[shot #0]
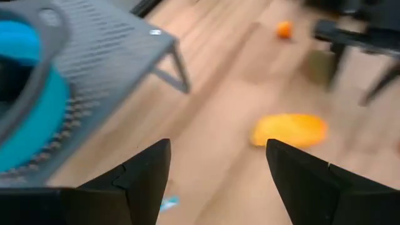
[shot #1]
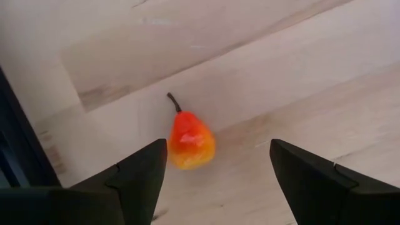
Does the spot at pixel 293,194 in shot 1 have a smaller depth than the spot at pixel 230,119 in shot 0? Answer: Yes
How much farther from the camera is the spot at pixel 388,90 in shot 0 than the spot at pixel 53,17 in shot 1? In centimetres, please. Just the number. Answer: 24.5
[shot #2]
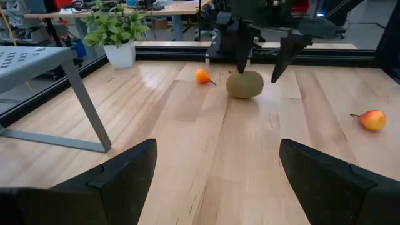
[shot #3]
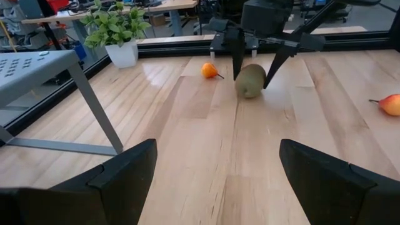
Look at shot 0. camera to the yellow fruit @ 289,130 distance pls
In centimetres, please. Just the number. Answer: 32.1
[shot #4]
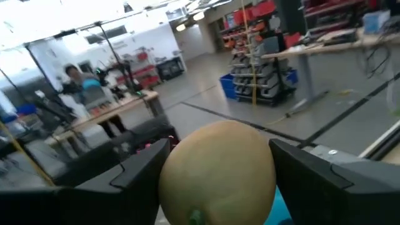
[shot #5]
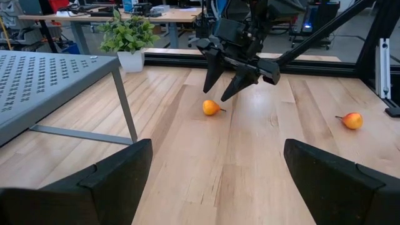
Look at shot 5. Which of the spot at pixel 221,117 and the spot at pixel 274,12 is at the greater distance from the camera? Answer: spot at pixel 221,117
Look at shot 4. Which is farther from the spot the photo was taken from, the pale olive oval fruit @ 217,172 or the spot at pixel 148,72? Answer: spot at pixel 148,72
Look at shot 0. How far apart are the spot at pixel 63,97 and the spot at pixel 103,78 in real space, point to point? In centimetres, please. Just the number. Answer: 5.2
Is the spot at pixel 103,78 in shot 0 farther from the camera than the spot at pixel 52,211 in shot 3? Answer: Yes
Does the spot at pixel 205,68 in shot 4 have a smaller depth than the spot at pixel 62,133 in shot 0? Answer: No
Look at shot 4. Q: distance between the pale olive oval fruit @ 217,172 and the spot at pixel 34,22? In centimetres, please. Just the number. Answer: 454.3
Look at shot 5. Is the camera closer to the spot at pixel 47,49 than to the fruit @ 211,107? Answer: No
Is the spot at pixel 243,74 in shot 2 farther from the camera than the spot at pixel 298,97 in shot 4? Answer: No
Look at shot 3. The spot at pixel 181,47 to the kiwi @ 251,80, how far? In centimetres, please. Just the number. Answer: 29.6
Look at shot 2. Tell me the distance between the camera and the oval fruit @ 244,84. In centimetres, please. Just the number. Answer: 37.2
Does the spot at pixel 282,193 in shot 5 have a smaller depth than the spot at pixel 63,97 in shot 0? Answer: No
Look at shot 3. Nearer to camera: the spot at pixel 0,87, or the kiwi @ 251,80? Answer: spot at pixel 0,87
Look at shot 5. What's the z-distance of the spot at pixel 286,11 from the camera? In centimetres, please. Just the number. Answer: 32.0
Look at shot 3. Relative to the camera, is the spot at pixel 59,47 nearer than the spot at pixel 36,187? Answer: No
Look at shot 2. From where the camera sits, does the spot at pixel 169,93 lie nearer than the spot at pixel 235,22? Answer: No
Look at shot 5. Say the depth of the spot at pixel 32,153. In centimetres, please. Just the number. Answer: 34.1
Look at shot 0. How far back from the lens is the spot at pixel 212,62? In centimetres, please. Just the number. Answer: 44.0
